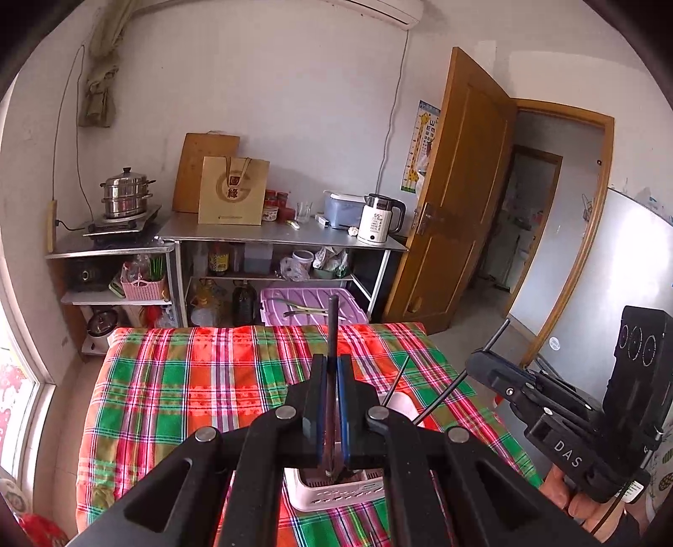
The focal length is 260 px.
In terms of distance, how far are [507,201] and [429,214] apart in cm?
259.8

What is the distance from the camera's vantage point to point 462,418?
43.2 cm

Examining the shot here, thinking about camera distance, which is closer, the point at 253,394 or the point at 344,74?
the point at 253,394

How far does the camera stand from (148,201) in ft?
3.610

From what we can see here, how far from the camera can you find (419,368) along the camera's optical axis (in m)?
0.553

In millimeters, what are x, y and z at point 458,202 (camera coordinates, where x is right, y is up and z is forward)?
(740, 544, 1334)

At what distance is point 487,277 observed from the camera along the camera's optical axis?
3289mm

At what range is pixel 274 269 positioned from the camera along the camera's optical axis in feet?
4.875

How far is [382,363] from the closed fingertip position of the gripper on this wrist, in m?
0.449

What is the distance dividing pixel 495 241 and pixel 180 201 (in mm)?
3640

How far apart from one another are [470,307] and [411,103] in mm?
2154

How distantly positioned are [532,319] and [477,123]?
2.183 metres

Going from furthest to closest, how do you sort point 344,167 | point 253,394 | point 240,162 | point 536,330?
point 536,330 → point 344,167 → point 240,162 → point 253,394

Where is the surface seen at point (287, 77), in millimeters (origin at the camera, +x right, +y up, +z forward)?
(-255, 1192, 1028)

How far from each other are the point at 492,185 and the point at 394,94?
887mm

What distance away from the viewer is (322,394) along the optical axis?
90 millimetres

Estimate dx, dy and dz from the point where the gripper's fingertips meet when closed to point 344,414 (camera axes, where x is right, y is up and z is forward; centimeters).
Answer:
(0.4, -0.5, -5.1)

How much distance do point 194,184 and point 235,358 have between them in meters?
1.112

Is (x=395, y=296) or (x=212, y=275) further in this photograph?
(x=395, y=296)

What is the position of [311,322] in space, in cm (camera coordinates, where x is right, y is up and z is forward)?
(-10.7, -13.4, 125.3)

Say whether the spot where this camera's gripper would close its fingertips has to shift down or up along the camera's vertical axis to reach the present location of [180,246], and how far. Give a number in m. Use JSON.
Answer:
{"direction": "up", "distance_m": 0.234}

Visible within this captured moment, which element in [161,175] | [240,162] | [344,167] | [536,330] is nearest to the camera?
[240,162]

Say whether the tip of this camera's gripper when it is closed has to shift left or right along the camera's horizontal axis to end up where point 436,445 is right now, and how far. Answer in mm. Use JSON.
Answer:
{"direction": "right", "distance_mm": 32}

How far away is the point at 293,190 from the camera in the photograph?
1399 mm

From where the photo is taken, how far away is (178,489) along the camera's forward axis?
0.045 meters

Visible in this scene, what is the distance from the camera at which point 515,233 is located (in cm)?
313.7

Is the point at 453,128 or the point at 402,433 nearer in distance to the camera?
the point at 402,433
